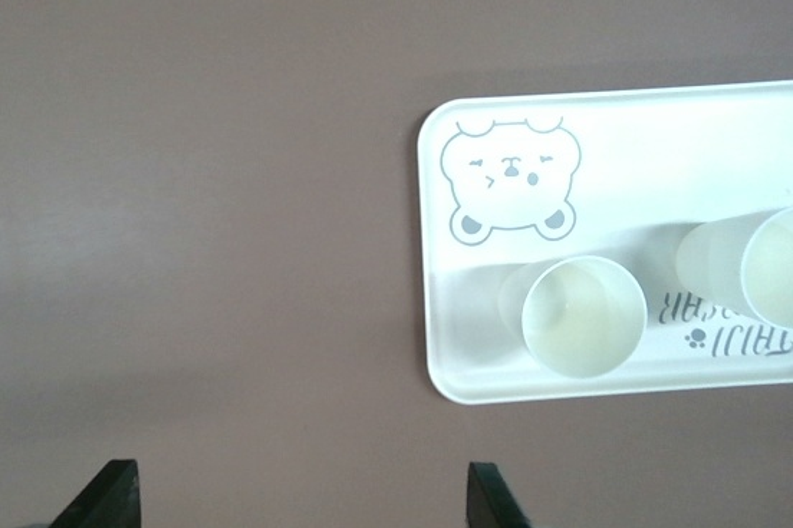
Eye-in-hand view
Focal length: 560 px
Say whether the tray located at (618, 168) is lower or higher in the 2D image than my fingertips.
Higher.

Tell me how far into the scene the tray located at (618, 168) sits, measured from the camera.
~16.0 inches.

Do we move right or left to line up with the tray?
Right.

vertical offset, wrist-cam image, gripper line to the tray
4.9 inches up.

